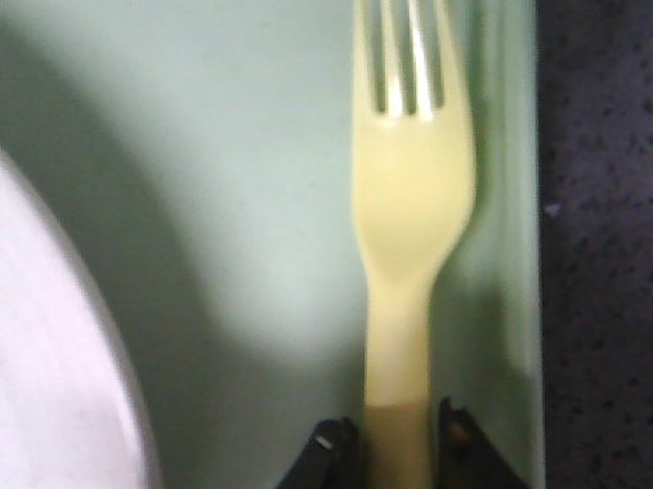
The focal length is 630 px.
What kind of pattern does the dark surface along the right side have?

Small scattered speckles

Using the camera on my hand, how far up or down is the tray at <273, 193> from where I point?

up by 4.4 centimetres

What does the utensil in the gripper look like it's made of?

It looks like it's made of plastic.

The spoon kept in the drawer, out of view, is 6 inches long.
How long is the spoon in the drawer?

The spoon in the drawer is 6 inches long.

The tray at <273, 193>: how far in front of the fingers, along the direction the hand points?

roughly 3.2 centimetres

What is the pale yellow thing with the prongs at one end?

It is a fork.

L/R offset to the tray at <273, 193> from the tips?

left by 2.6 centimetres

